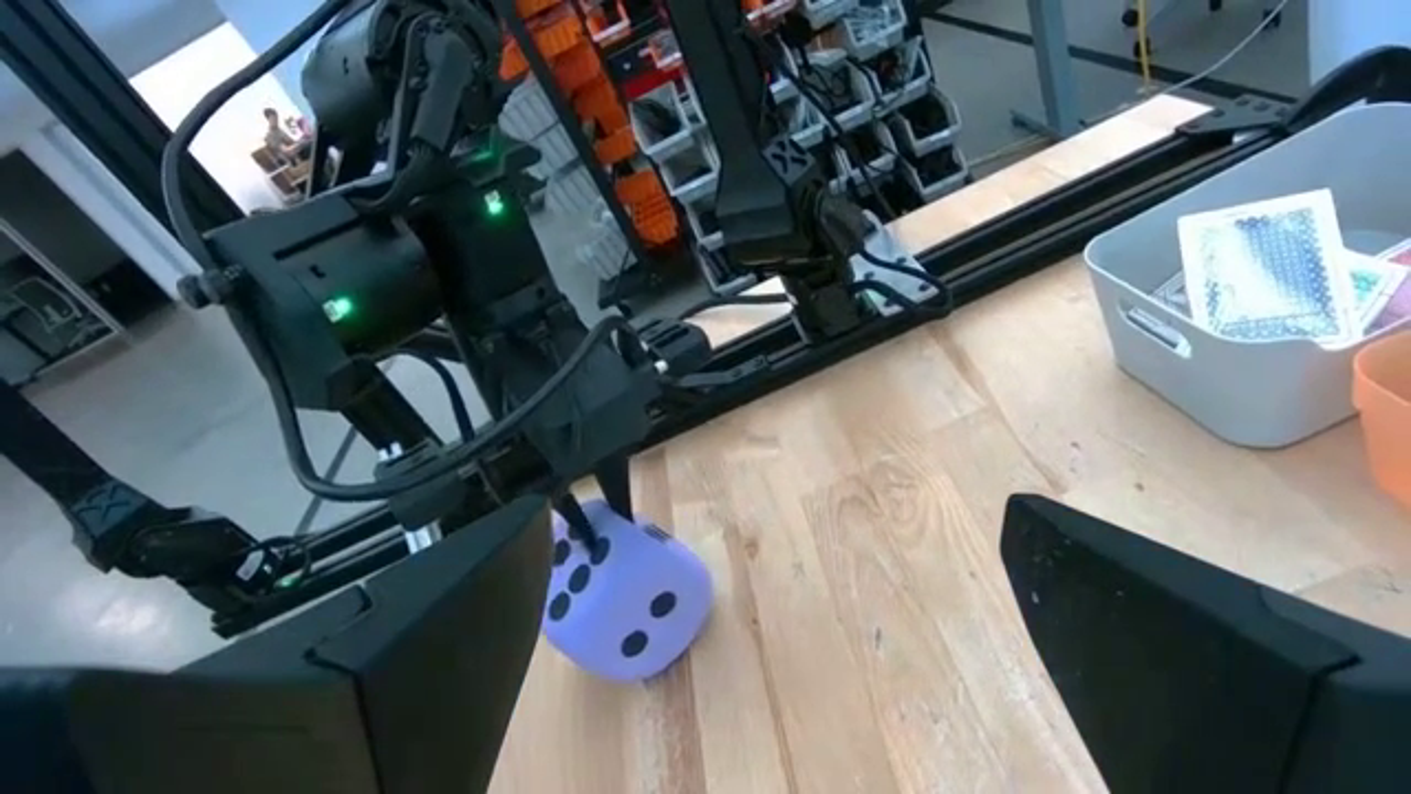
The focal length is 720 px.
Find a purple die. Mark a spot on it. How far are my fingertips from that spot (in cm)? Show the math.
Where the fingertips would meet: pixel (777, 522), depth ≈ 10.9 cm
Purple die: pixel (629, 601), depth ≈ 40.4 cm
Forward = object depth − fingertip depth = 40.4 − 10.9 = 29.5 cm
Right of the fingertips ≈ -5.5 cm
Down from the fingertips ≈ 9.5 cm
Total distance = √(forward² + right² + down²) = √(29.5² + (-5.5)² + 9.5²) = 31.5 cm
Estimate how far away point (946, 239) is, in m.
0.615
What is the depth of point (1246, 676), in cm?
6.4
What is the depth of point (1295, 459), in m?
0.359
